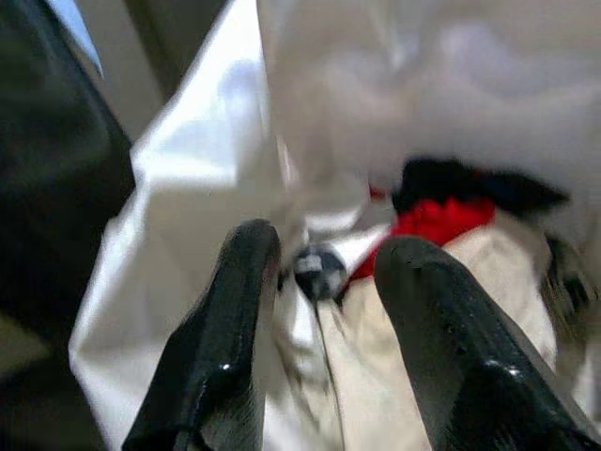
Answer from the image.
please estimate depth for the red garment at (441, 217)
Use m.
0.369
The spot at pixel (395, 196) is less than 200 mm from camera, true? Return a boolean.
False
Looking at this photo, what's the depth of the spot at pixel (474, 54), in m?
0.271
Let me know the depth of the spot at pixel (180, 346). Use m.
0.061
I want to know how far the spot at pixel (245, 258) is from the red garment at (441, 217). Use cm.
32.7
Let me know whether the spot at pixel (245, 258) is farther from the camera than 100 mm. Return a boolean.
False
